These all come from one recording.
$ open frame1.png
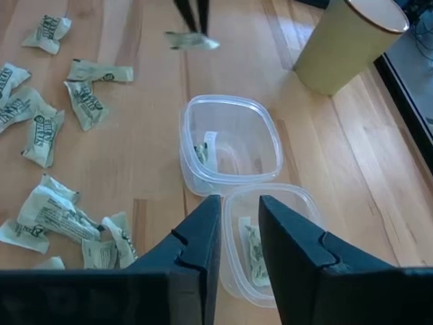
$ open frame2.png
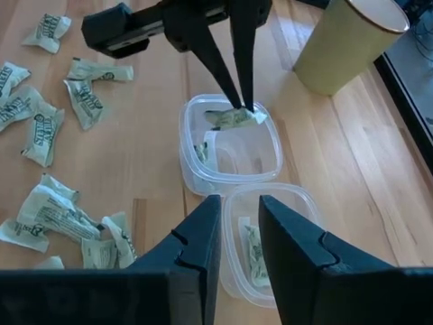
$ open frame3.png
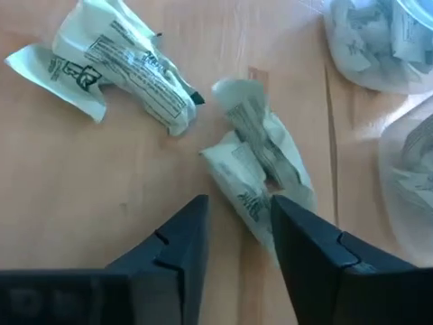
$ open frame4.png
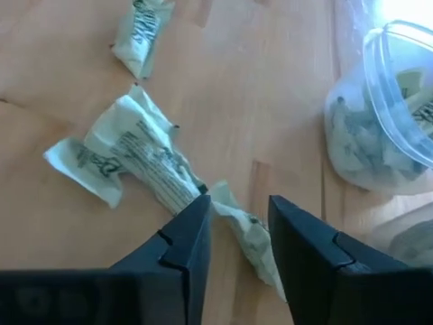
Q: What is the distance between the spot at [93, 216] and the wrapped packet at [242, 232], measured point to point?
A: Roughly 6.2 cm
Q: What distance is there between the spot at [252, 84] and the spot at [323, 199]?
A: Roughly 7.9 cm
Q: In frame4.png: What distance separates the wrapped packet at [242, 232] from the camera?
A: Roughly 12.8 cm
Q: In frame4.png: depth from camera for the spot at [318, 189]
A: Roughly 16.3 cm
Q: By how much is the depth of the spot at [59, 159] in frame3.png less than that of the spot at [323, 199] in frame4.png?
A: 5.9 cm
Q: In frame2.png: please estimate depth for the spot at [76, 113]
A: Roughly 27.0 cm
